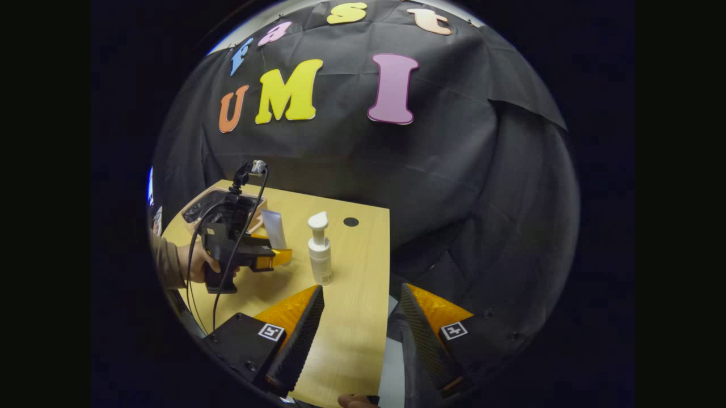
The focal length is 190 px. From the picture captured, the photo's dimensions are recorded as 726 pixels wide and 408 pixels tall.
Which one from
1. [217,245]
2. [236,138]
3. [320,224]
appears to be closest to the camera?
[217,245]

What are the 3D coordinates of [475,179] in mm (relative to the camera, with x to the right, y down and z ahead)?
(511, -210, 717)

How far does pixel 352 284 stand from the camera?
471mm

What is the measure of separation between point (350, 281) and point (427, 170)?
1.853 ft

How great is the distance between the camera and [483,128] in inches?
21.94

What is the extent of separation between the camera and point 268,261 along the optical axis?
32.4 cm

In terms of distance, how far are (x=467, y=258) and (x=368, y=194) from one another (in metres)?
0.614

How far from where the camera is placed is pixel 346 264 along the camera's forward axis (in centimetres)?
53.0

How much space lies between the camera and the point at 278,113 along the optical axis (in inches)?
23.92

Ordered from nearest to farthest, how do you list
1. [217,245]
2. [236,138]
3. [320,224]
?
[217,245], [320,224], [236,138]

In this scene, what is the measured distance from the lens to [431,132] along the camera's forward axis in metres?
0.609

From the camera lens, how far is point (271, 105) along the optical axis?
579 millimetres

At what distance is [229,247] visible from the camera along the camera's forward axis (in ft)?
0.809

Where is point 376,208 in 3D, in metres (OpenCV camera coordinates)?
(0.060, -0.061, 0.819)

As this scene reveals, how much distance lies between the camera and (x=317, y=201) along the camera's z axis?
2.636ft

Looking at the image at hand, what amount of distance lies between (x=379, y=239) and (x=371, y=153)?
0.379 m

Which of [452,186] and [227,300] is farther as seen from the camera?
[452,186]

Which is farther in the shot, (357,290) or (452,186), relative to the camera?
(452,186)

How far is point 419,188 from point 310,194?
1.628 ft

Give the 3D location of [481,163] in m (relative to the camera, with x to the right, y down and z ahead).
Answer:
(0.520, -0.286, 0.664)

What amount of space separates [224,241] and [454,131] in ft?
2.675

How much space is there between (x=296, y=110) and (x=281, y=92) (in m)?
0.136

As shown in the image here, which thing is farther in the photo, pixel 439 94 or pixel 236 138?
pixel 236 138
